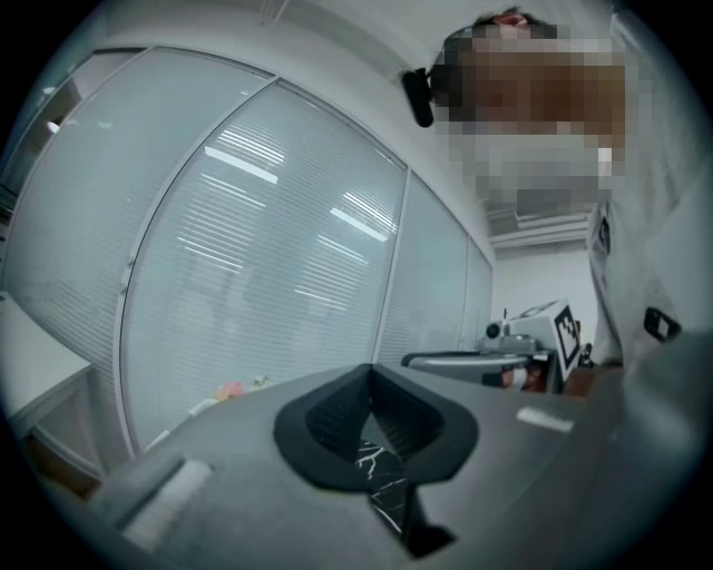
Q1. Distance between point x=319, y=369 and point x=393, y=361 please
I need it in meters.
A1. 0.53

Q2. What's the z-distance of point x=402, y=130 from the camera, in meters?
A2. 1.36

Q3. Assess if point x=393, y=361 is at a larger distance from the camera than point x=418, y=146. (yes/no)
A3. no

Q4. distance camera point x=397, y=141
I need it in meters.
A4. 1.29

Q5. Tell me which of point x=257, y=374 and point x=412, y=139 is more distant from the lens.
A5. point x=412, y=139

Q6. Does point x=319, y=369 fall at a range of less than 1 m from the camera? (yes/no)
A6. yes

